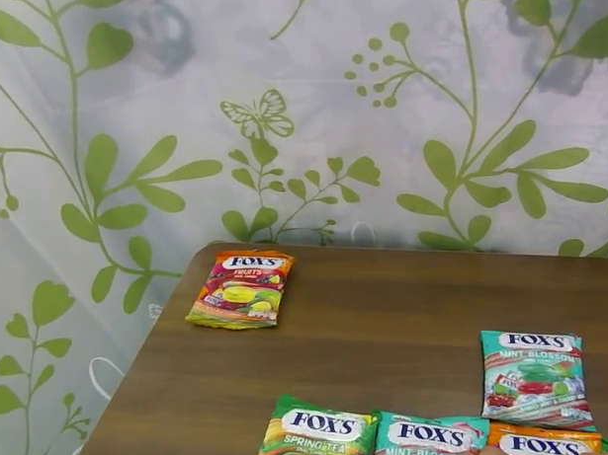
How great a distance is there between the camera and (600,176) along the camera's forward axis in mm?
581

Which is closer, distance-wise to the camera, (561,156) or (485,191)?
(561,156)

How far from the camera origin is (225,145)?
0.798 meters

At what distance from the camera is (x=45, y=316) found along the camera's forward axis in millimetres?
614

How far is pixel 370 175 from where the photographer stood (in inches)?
29.26

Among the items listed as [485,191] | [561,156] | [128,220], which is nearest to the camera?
[561,156]

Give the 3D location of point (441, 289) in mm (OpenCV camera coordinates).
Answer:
(216, 108, 703)

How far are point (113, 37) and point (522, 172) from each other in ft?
1.844

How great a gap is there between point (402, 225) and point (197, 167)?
1.157 ft

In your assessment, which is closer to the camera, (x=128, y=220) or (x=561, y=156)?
(x=561, y=156)

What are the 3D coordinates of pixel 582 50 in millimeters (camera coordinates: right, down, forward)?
(316, -226, 496)

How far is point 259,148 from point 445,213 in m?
0.319

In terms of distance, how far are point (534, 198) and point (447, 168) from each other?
0.141 m

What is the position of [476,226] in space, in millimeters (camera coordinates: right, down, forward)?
(284, -4, 730)

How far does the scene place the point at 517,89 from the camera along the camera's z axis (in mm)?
554

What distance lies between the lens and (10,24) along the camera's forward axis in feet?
1.918

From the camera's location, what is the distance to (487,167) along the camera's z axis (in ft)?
2.147

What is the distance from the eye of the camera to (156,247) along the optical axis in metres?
0.840

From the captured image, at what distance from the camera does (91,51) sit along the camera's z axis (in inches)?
25.10

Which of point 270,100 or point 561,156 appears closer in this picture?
point 561,156

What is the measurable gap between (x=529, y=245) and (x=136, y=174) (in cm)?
62.5

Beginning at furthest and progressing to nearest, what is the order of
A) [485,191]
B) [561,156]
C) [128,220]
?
[128,220], [485,191], [561,156]

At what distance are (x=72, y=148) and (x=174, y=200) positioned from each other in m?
0.166
